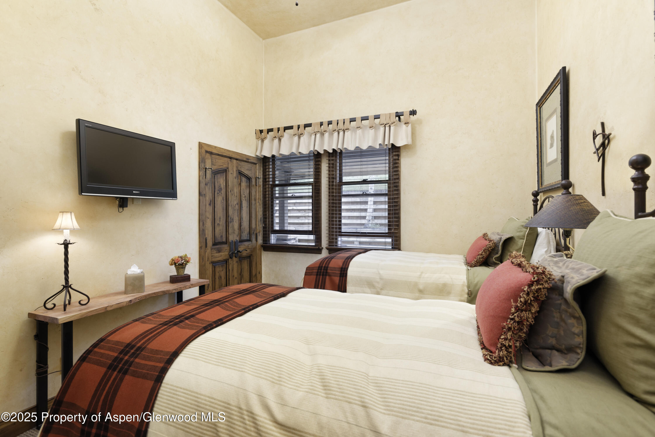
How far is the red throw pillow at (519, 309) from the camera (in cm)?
97.6
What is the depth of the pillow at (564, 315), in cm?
93.0
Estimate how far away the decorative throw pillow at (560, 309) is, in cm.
93.0
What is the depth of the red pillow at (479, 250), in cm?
265.0
